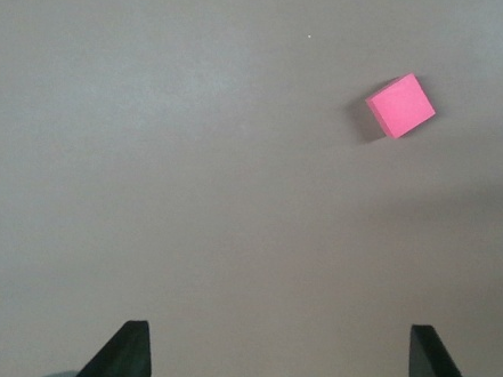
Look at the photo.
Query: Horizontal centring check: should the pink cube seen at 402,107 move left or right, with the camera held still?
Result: Left.
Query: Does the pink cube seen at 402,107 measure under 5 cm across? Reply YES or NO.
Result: NO.
